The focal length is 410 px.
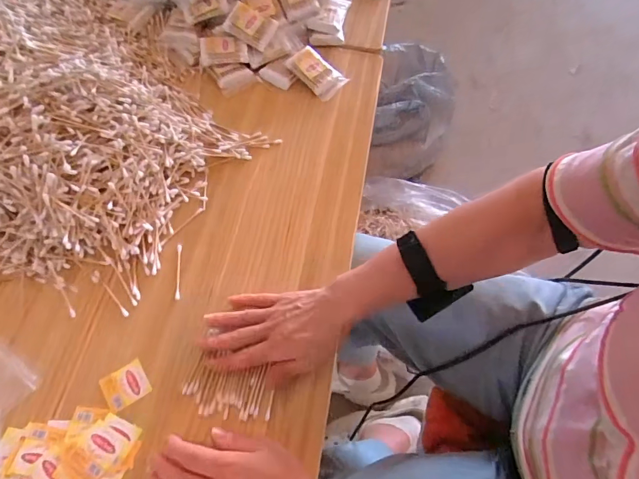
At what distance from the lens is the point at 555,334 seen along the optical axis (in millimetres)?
446

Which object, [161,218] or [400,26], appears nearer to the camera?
[161,218]

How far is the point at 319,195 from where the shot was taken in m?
0.621

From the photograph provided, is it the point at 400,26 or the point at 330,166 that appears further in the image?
the point at 400,26

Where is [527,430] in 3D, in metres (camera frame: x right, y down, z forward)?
(0.197, 0.181, 0.384)

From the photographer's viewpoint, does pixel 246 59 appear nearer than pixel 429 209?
Yes

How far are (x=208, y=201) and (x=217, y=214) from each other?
0.92 inches

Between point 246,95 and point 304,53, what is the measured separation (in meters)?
0.124

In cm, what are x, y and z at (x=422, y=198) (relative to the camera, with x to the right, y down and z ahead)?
(27.5, -10.9, 108.6)

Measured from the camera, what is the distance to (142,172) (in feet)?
1.744

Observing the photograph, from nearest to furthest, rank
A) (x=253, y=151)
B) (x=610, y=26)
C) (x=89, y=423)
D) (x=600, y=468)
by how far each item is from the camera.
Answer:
(x=600, y=468)
(x=89, y=423)
(x=253, y=151)
(x=610, y=26)

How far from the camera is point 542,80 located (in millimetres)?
1709

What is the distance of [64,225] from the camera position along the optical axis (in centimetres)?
48.1

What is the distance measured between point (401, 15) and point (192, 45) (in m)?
1.382

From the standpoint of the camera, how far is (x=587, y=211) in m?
0.337

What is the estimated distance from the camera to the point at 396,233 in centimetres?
106.8

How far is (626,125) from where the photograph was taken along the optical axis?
6.133ft

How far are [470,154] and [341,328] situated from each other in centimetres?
166.9

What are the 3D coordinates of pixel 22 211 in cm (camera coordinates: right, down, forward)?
(-36.3, -3.4, 49.8)

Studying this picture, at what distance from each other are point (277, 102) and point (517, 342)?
0.521 m

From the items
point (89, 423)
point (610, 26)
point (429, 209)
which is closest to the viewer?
point (89, 423)

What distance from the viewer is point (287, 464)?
39.1 centimetres

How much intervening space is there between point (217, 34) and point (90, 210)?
1.312 ft
